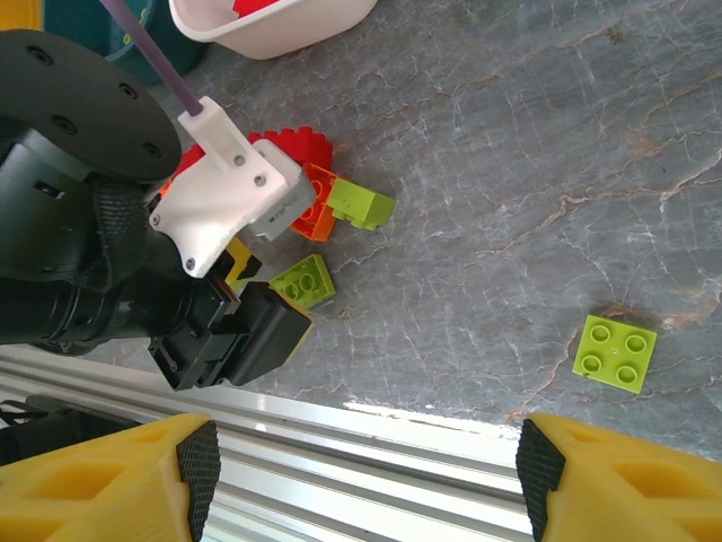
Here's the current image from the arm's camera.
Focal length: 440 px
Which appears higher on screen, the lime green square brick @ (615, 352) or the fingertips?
the lime green square brick @ (615, 352)

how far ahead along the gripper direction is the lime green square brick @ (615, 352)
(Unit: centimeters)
10.9

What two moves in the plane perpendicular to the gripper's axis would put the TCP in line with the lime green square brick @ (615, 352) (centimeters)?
right by 12.4, down by 6.1

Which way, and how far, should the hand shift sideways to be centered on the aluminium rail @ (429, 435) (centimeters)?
right by 4.1

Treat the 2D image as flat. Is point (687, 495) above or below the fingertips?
below

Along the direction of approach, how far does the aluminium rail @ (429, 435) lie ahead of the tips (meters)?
0.140

